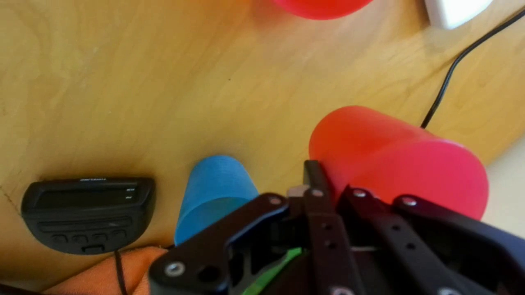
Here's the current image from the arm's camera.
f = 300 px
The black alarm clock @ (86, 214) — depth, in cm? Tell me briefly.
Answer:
Measured from the camera, the black alarm clock @ (86, 214) is 25.1 cm away.
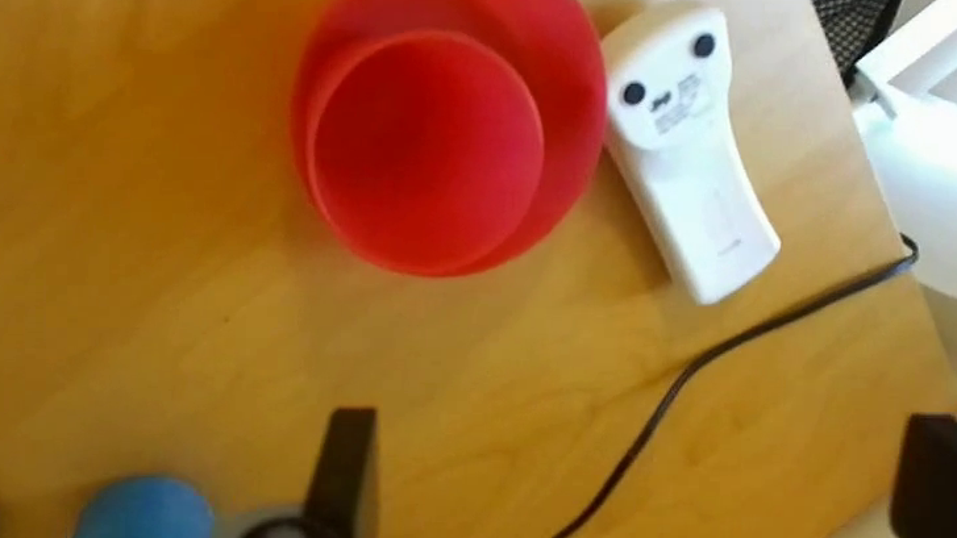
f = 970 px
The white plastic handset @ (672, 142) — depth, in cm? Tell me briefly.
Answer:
Measured from the camera, the white plastic handset @ (672, 142) is 38.5 cm away.
